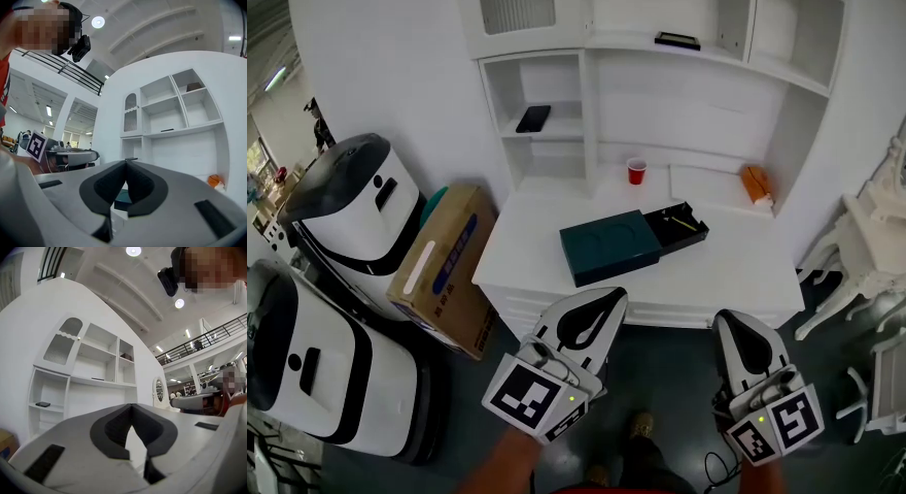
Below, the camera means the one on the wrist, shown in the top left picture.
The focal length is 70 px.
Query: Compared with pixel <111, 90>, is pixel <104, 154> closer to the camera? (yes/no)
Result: yes
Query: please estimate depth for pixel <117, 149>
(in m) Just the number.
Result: 1.12
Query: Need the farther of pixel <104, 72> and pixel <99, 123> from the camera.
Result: pixel <104, 72>
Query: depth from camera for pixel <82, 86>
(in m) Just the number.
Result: 1.84
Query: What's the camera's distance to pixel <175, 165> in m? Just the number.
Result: 0.56
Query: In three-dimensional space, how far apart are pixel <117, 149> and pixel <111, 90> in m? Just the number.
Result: 1.62
